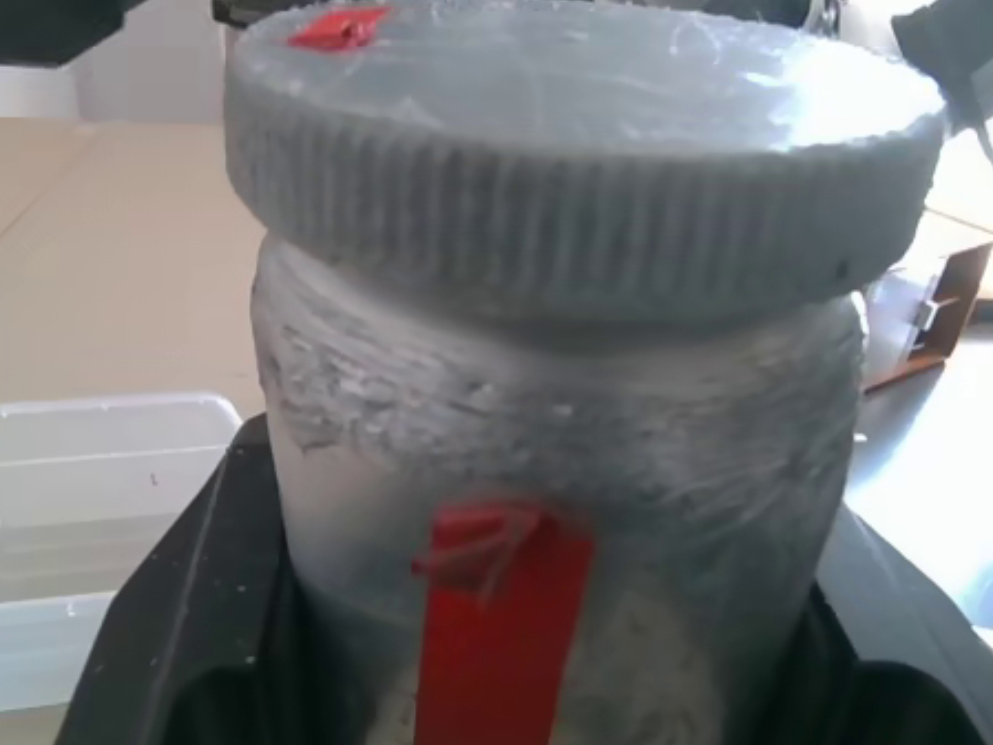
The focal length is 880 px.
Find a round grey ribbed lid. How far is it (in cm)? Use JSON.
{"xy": [788, 182], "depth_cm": 5.5}
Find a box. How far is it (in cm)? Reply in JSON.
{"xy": [45, 498], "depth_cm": 30.5}
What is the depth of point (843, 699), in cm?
6.2
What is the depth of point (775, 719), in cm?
6.8
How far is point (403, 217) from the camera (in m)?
0.055
